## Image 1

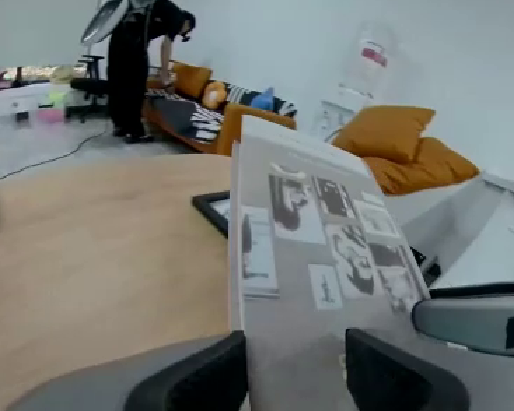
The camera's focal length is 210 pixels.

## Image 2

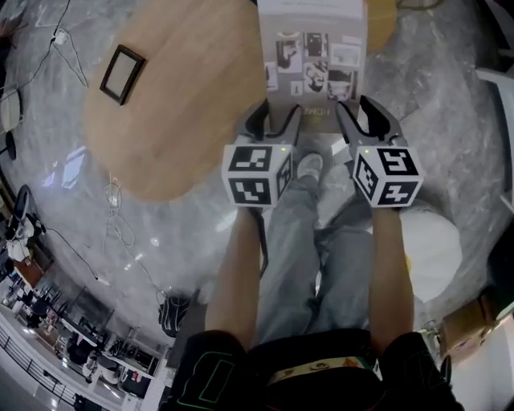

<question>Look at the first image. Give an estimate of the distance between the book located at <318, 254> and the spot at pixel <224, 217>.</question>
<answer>24.0 centimeters</answer>
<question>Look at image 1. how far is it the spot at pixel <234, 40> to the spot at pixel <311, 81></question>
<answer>110.0 centimeters</answer>
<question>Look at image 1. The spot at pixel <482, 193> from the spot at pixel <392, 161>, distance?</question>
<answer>41.5 centimeters</answer>
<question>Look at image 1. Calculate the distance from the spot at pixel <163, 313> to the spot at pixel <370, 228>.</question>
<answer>19.3 centimeters</answer>
